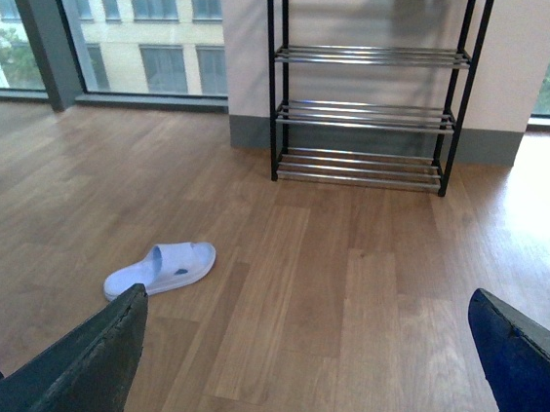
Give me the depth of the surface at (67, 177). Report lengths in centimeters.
123.1
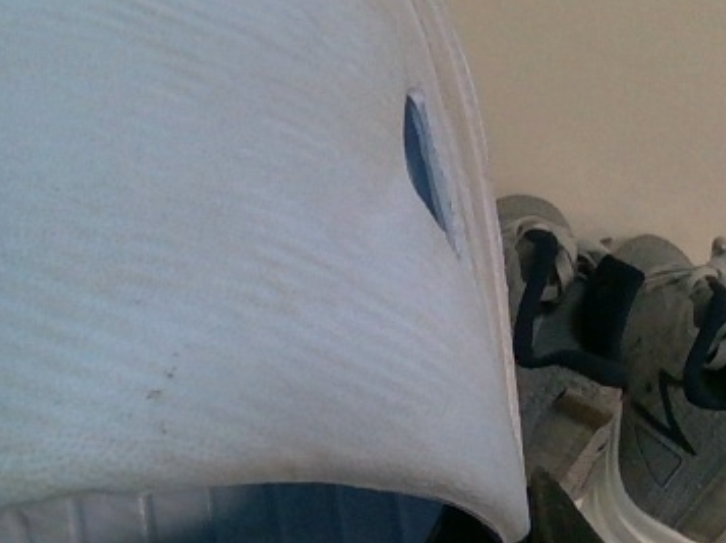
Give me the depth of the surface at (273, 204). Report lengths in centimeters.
7.2
